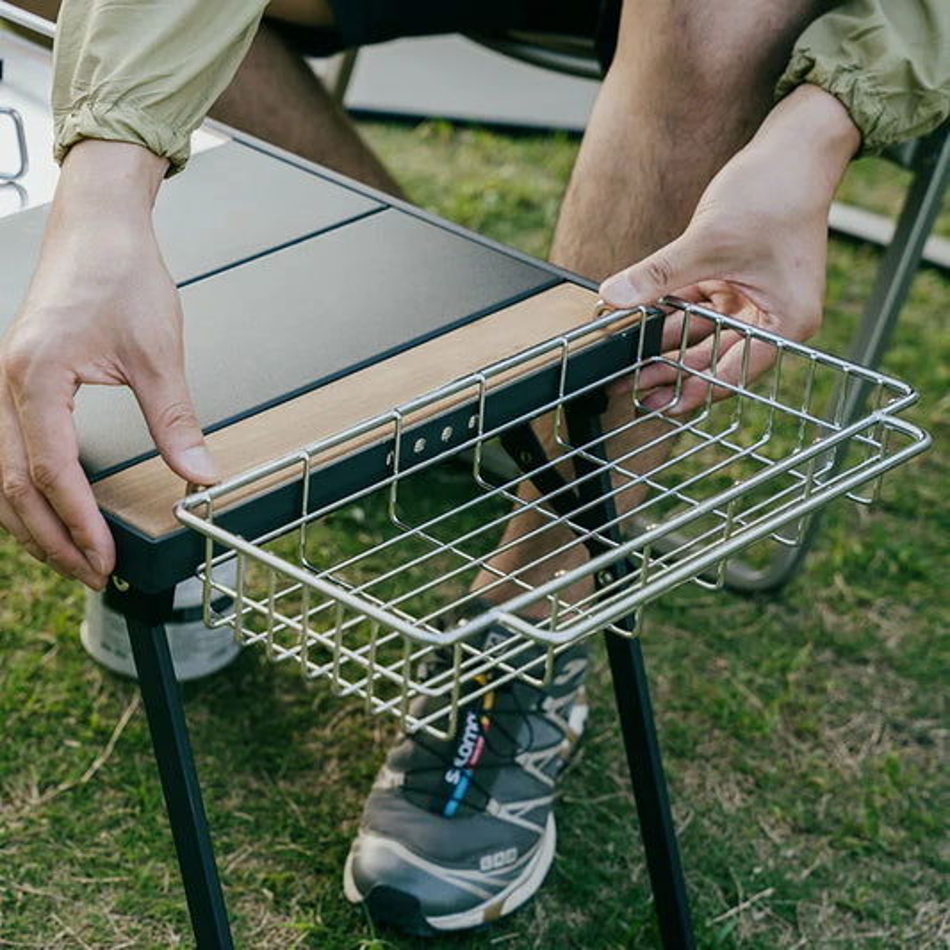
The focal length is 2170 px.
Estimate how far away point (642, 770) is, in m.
1.351
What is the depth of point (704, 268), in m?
1.240
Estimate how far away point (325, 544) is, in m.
1.766
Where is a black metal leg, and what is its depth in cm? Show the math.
Location: (180, 783)
Edges: (141, 619), (216, 947)
Size in the image = sqrt((216 - 141)^2 + (947 - 619)^2) = 336 px
Physical size ≈ 17.5 cm
Depth = focal length * physical size / size in the image = 2170 * 17.5 / 336 = 113.0 cm
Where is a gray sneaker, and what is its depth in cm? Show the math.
Location: (469, 808)
Edges: (384, 918), (583, 644)
Size in the image = sqrt((583 - 384)^2 + (918 - 644)^2) = 339 px
Physical size ≈ 22.5 cm
Depth = focal length * physical size / size in the image = 2170 * 22.5 / 339 = 144.0 cm
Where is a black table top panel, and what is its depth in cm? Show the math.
Location: (312, 319)
Edges: (77, 423), (540, 266)
Size in the image = sqrt((540 - 77)^2 + (423 - 266)^2) = 489 px
Physical size ≈ 27.9 cm
Depth = focal length * physical size / size in the image = 2170 * 27.9 / 489 = 123.8 cm
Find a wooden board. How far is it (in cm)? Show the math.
Location: (346, 401)
Edges: (104, 508), (592, 294)
Size in the image = sqrt((592 - 104)^2 + (508 - 294)^2) = 533 px
Physical size ≈ 28.5 cm
Depth = focal length * physical size / size in the image = 2170 * 28.5 / 533 = 116.0 cm
